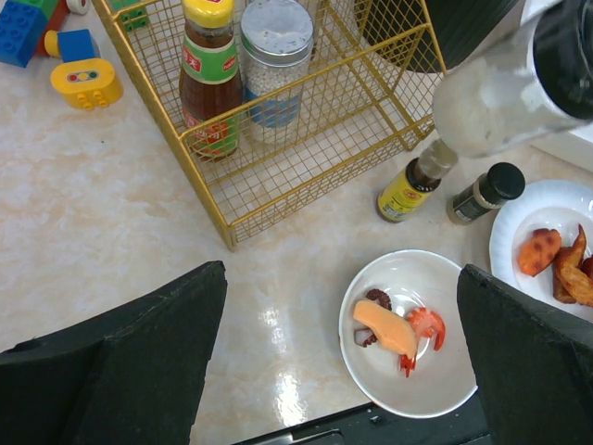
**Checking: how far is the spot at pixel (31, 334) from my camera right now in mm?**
410 mm.

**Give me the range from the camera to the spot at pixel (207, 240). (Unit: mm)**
448 mm.

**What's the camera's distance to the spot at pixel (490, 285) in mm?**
112 mm.

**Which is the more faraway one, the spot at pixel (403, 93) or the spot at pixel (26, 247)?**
The spot at pixel (403, 93).

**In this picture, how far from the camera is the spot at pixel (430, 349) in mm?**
424 mm.

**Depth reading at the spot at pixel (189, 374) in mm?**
119 mm.

